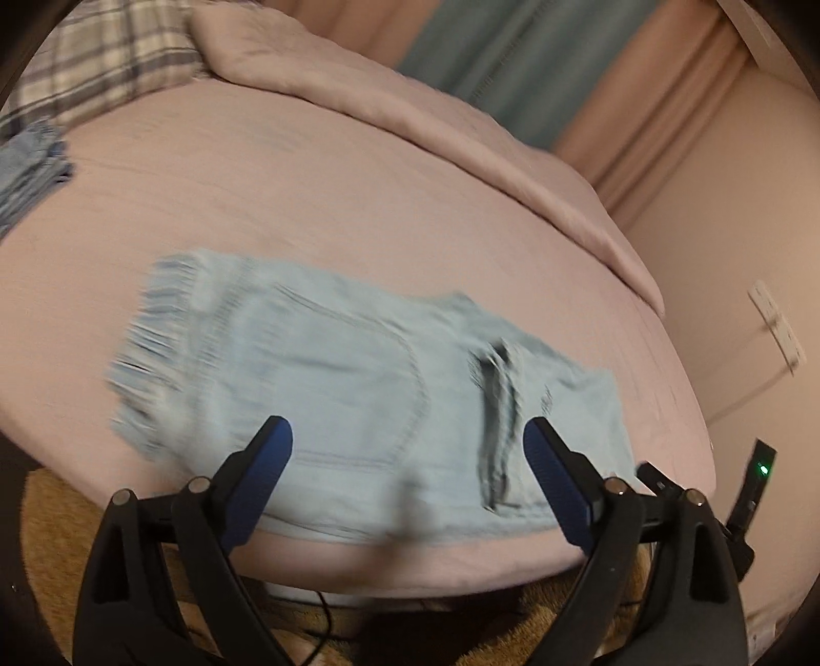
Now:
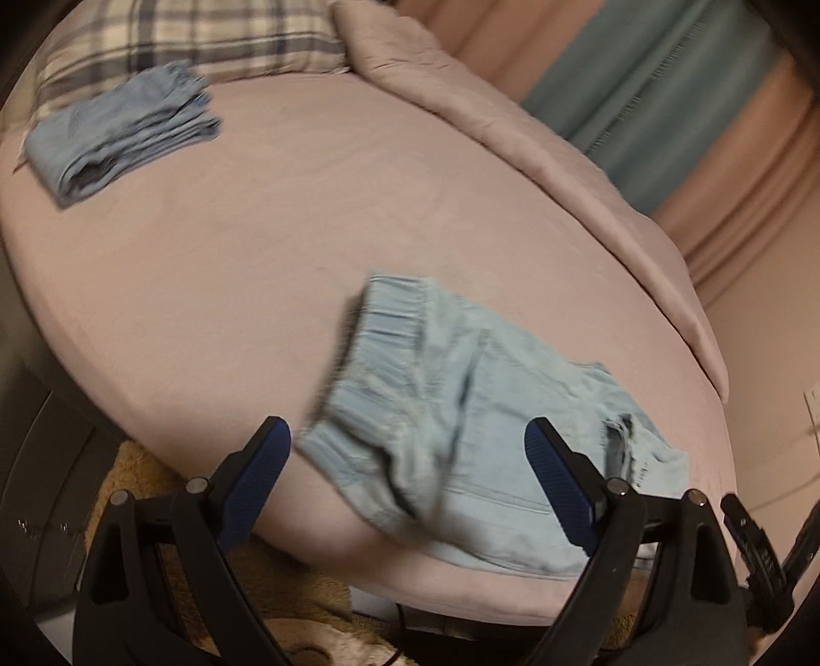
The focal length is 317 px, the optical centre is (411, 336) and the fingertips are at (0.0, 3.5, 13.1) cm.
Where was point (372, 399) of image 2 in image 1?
[130, 370]
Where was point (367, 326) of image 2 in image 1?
[136, 307]
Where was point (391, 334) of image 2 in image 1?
[157, 309]
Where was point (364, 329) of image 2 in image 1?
[134, 310]
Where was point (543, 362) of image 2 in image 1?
[363, 304]
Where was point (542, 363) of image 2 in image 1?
[363, 305]
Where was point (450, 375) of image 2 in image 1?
[233, 337]
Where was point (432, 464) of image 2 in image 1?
[212, 429]
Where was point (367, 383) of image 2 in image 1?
[128, 357]
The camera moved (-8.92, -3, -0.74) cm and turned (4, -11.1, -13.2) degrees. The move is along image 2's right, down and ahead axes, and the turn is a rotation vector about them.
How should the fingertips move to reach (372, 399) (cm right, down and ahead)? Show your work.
Match in image 1: (130, 370)
Lens distortion: too large to triangulate
Estimated depth ≈ 14.1 cm
Right of the camera = (x − centre x) × depth ÷ focal length = (372 − 411) × 14.1 ÷ 317 = -1.7 cm
Down from the camera = (y − centre y) × depth ÷ focal length = (399 − 336) × 14.1 ÷ 317 = 2.8 cm
From the fingertips = (right, down, depth) − fingertips = (-1.7, 2.8, 14.1) − (0.0, 3.5, 13.1) = (-1.7, -0.7, 1.0) cm
Is that point where the fingertips would close? maybe
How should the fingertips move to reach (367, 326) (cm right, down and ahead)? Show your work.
Match in image 1: (136, 307)
Lens distortion: too large to triangulate
Estimated depth ≈ 15.6 cm
Right of the camera = (x − centre x) × depth ÷ focal length = (367 − 411) × 15.6 ÷ 317 = -2.2 cm
Down from the camera = (y − centre y) × depth ÷ focal length = (326 − 336) × 15.6 ÷ 317 = -0.5 cm
From the fingertips = (right, down, depth) − fingertips = (-2.2, -0.5, 15.6) − (0.0, 3.5, 13.1) = (-2.2, -4.0, 2.5) cm
Is that point where the fingertips would close? no
